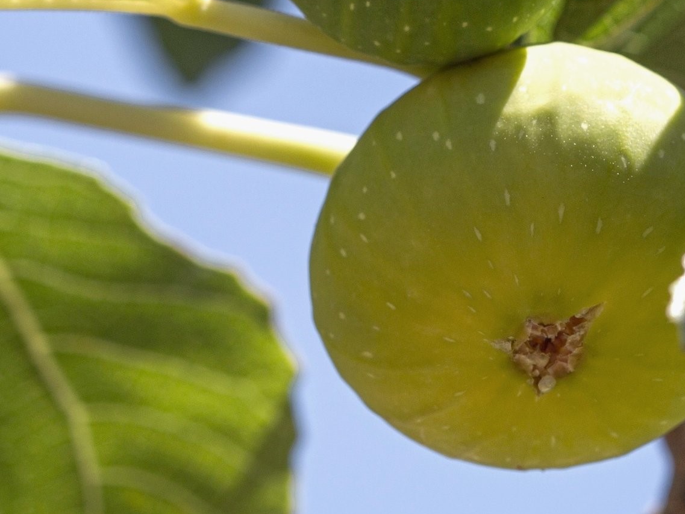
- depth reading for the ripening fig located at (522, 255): 182 mm
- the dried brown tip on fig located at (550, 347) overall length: 11 mm
